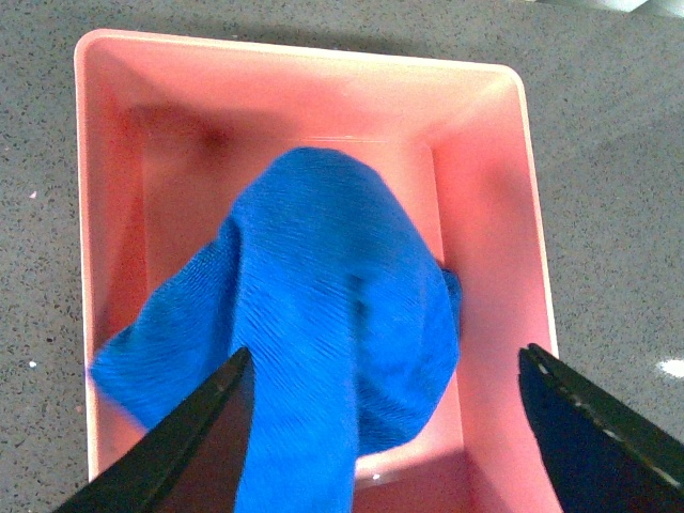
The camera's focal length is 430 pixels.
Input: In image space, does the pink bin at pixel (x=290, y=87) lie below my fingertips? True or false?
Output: false
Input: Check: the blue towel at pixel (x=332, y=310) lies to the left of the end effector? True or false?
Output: true
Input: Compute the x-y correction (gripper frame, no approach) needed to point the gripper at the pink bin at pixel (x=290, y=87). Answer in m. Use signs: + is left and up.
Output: (+0.040, +0.033)
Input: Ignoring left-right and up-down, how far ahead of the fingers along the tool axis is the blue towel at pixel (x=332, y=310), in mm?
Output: 78
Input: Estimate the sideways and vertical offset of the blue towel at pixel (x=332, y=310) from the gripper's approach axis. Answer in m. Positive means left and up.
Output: (+0.012, -0.044)
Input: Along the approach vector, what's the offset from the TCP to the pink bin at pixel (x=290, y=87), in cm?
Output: 19.4
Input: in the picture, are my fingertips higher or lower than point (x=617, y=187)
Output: lower
